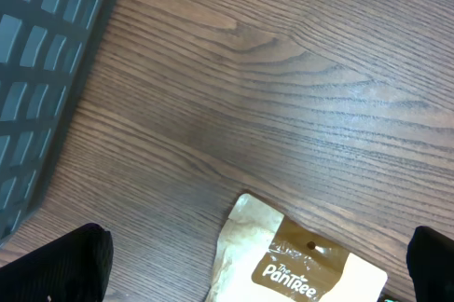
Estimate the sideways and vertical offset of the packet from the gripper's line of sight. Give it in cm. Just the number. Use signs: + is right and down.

2.3, 14.5

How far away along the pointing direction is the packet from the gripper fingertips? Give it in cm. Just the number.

11.5

